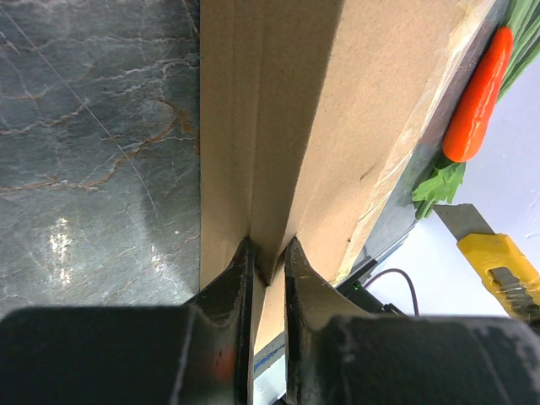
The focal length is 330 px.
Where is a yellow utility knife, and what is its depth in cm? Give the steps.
Position in the image: (509, 276)
Edges: (476, 271), (513, 242)
Apparent span = √((513 − 476)² + (271 − 242)²) = 47 px
Physical span ≈ 2.2 cm
Depth = focal length × physical span / apparent span = 330 × 2.2 / 47 = 15.4 cm
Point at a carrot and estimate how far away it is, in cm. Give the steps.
Position in the image: (467, 128)
Edges: (454, 161), (509, 28)
Apparent span = √((509 − 454)² + (161 − 28)²) = 144 px
Physical span ≈ 16.4 cm
Depth = focal length × physical span / apparent span = 330 × 16.4 / 144 = 37.6 cm
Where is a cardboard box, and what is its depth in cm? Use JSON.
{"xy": [321, 90], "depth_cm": 7.5}
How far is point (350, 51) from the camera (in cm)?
7.4
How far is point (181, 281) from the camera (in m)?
0.181
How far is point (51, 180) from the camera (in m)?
0.096
